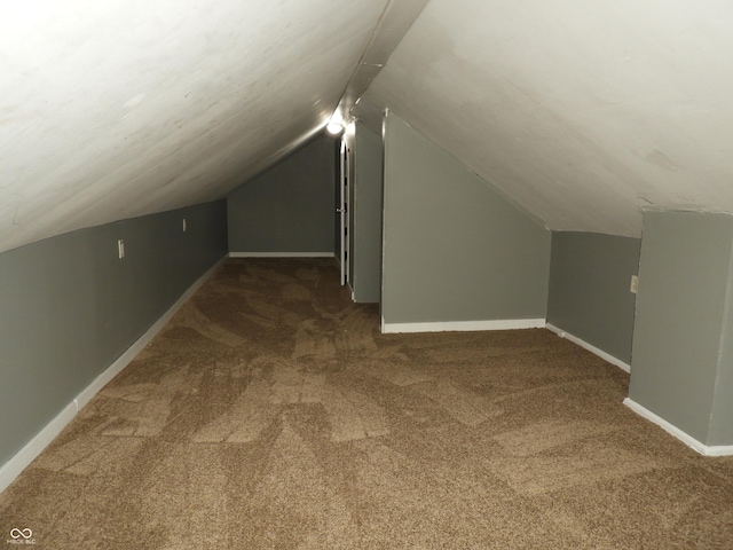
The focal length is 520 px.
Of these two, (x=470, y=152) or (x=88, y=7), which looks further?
(x=470, y=152)

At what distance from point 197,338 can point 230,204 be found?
5041mm

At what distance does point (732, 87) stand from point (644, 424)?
181 centimetres

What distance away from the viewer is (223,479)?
7.06ft

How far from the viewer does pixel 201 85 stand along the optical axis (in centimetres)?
177

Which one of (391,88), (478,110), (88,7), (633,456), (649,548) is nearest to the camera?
(88,7)

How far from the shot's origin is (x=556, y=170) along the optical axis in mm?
3066

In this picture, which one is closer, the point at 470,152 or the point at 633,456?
the point at 633,456

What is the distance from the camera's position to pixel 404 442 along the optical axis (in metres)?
2.50

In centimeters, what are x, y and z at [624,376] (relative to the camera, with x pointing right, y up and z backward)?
(167, -66, -339)

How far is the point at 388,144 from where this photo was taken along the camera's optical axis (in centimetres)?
421

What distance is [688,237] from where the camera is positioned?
2.50 meters

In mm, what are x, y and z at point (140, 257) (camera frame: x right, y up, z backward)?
(-1685, 132, -3904)

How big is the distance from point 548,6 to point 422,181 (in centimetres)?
253

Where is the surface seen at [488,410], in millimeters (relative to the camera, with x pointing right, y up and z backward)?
(671, -747, -2885)

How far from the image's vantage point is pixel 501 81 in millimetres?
2475

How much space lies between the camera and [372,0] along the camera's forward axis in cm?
206

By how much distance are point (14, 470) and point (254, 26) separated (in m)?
1.95

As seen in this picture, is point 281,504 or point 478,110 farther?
point 478,110

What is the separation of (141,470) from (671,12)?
248 centimetres

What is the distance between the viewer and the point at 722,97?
1608mm

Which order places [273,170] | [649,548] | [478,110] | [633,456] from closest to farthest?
[649,548] → [633,456] → [478,110] → [273,170]

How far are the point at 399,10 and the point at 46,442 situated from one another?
248cm
